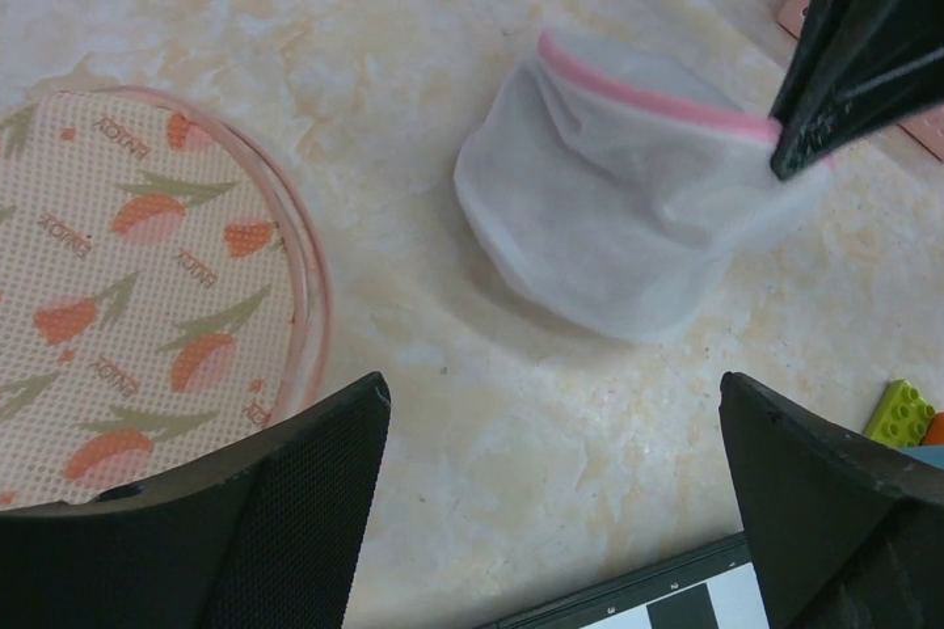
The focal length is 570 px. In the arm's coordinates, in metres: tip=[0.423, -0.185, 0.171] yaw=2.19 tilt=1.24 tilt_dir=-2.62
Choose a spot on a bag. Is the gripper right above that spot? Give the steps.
Bag: at (616, 182)
Going straight down, the gripper lands at: (475, 452)
Error right in the image: about 0.044 m
Error up in the image: about 0.108 m
Image right, in the arm's axes = (cos(yaw), sin(yaw)) = (cos(2.19), sin(2.19)) = (-0.580, 0.814)
Image up, in the arm's axes = (-sin(yaw), cos(yaw)) = (-0.814, -0.580)
Move = error right * image right + error up * image up = 0.044 * (-0.580, 0.814) + 0.108 * (-0.814, -0.580) = (-0.113, -0.027) m
Target = tip + move = (0.423, -0.185) + (-0.113, -0.027) = (0.310, -0.212) m
Distance to move = sqrt((-0.113)^2 + (-0.027)^2) = 0.116 m
Lined up (within 0.02 m)? 0.116 >= 0.02, so no
